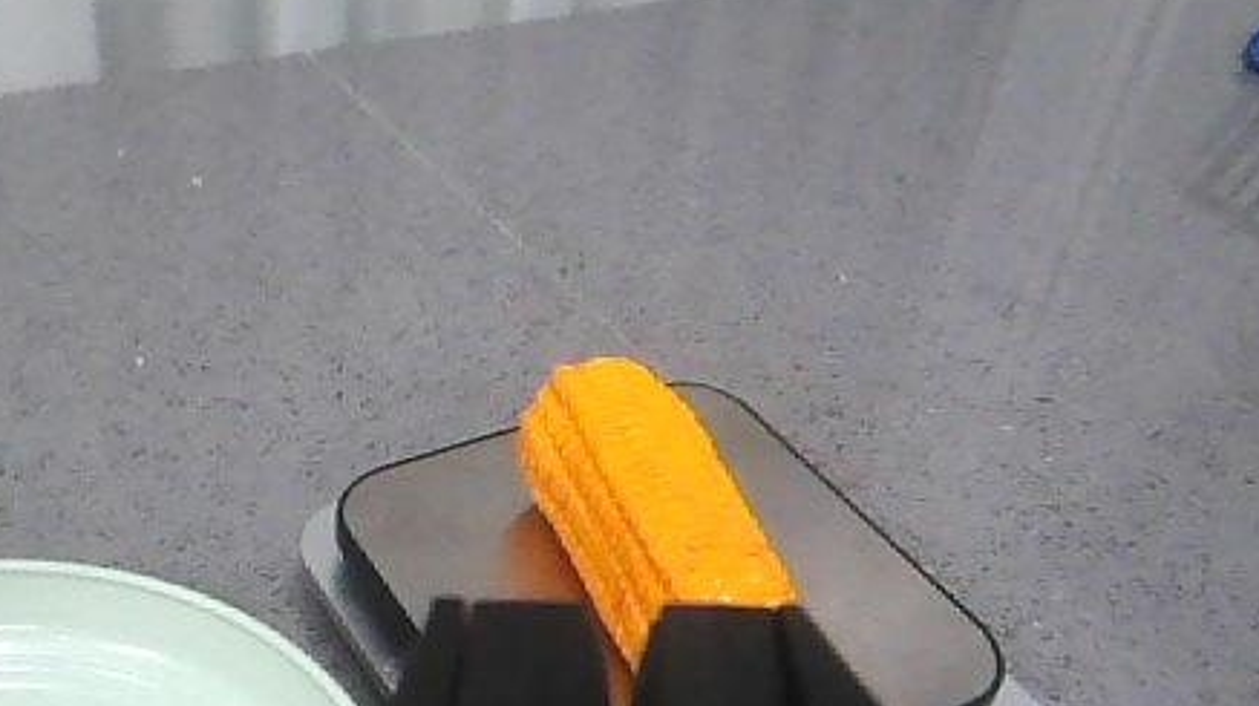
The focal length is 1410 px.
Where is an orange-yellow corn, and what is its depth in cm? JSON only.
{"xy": [646, 511], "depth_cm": 33.4}
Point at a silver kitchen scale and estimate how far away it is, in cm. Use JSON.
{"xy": [436, 525], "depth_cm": 37.6}
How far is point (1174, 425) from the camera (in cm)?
51.9
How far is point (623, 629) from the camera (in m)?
0.336
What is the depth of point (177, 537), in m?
0.405
